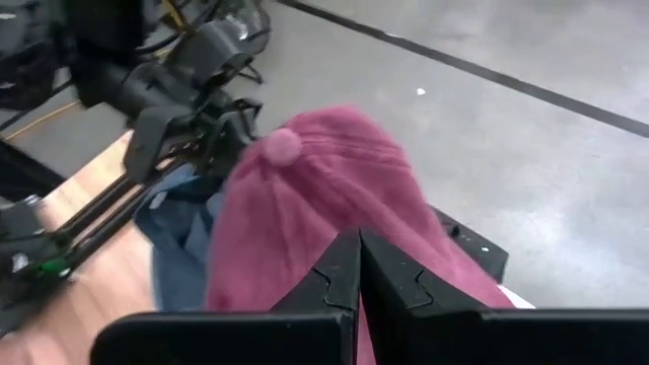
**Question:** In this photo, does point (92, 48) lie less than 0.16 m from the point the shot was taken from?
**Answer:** No

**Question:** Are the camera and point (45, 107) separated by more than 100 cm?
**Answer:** Yes

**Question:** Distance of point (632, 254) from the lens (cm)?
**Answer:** 113.3

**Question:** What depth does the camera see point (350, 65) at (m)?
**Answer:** 1.884

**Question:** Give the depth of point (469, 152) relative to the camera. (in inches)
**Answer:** 57.3

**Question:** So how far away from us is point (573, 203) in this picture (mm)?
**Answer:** 1261

